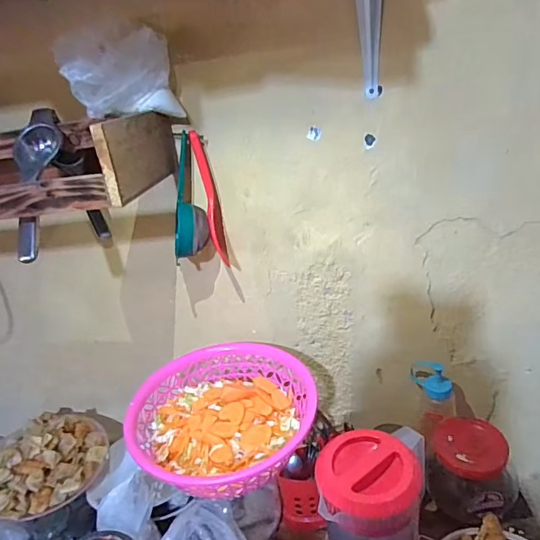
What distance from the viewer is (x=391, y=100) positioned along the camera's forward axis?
0.602 metres

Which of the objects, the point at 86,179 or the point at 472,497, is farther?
the point at 472,497

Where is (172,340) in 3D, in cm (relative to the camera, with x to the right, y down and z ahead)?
(-17.6, 12.8, 81.2)

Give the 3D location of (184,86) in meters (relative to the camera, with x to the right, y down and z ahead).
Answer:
(-0.119, -0.255, 0.623)

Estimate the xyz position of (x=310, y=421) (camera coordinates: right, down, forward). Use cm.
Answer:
(5.2, 19.7, 58.3)

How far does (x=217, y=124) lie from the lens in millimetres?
643

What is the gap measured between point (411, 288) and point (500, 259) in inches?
5.45

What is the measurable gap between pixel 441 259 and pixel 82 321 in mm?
647

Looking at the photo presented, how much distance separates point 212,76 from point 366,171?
9.96 inches

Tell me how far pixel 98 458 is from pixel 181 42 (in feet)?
2.199

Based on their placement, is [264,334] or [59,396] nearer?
[264,334]

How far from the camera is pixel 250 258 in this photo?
728mm

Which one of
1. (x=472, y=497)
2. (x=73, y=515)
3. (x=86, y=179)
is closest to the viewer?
(x=86, y=179)

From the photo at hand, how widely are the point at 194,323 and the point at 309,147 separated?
0.365 meters

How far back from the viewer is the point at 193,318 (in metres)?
0.788

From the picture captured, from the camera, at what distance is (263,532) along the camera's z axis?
711 millimetres

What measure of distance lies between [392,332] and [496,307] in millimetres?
171

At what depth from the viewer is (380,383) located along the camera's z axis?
806mm

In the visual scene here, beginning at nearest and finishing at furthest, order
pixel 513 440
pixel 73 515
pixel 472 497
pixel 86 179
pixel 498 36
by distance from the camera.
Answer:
pixel 86 179, pixel 498 36, pixel 472 497, pixel 73 515, pixel 513 440

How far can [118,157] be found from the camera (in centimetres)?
48.0

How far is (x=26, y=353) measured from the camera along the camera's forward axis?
886mm

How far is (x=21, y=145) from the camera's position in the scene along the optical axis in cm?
57.0
